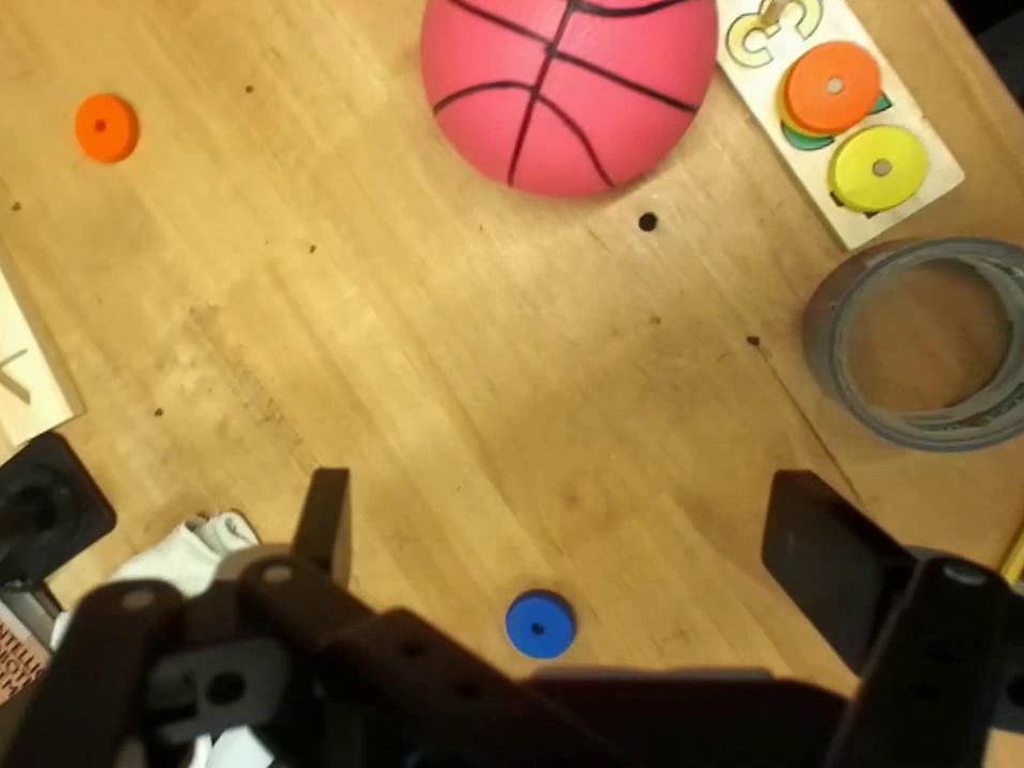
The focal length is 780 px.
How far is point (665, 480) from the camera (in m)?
0.408
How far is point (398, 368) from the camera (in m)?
0.435
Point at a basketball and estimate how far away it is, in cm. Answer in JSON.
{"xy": [564, 78], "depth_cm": 30.6}
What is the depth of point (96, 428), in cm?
49.4
